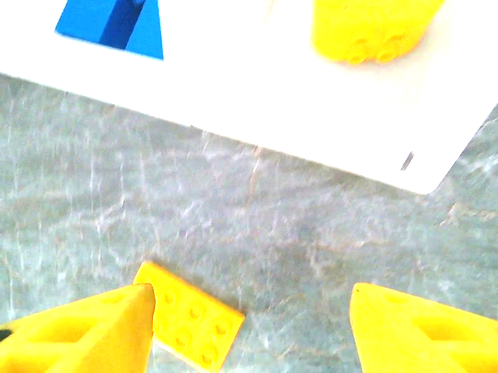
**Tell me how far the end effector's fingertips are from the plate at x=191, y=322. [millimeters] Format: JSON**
{"answer_mm": 78}

